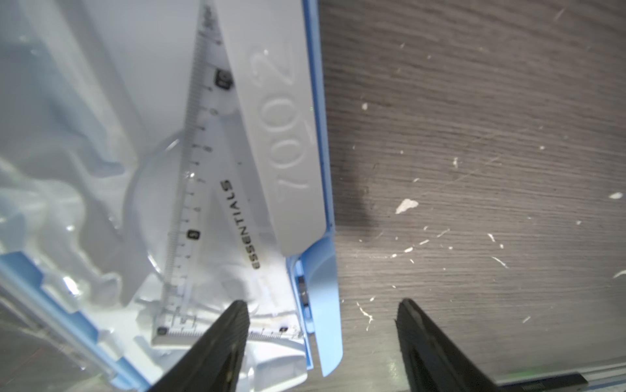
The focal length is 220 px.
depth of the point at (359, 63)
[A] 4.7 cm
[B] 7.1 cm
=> B
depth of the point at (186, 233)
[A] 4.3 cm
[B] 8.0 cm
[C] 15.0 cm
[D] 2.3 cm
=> B
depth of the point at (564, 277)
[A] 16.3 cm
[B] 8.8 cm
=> A
